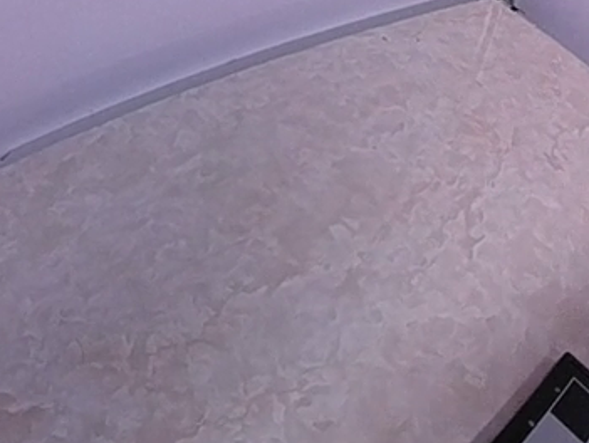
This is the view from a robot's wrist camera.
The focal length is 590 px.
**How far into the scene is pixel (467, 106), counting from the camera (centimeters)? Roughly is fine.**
Its depth is about 53 cm.

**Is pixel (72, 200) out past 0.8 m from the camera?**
No.

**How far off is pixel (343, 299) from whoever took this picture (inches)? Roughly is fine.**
Maybe 15 in.

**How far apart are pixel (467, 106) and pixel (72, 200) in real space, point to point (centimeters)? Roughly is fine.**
approx 36 cm

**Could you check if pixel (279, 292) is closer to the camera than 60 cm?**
Yes.

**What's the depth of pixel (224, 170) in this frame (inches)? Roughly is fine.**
Somewhere near 18 in.

